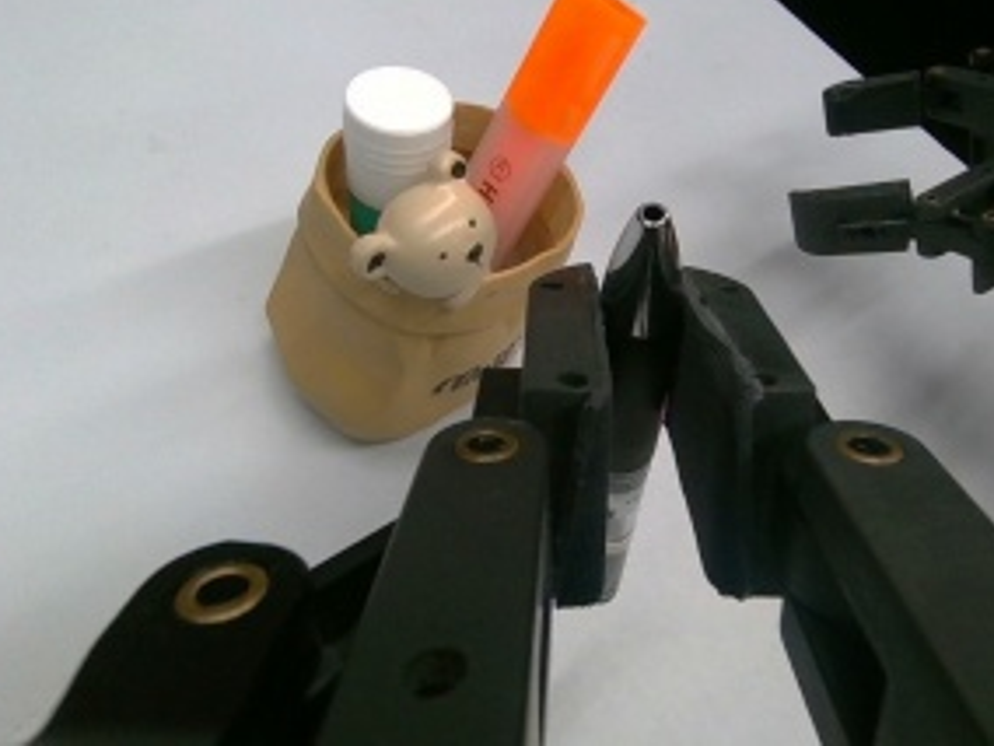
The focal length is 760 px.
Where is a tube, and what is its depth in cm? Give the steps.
Position in the image: (397, 124)
Edge pixels: (348, 150), (446, 150)
Span in the image = 446 - 348 = 98 px
True span ≈ 2.3 cm
Depth = focal length * true span / span in the image = 760 * 2.3 / 98 = 17.8 cm
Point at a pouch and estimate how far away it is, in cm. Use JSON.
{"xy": [400, 341], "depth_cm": 20.1}
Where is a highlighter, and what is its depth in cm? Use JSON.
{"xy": [547, 92], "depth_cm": 20.8}
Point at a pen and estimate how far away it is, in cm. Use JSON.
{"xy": [635, 380], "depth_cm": 11.6}
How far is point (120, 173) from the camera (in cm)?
26.6
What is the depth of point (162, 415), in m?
0.22
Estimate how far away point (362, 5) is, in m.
0.37
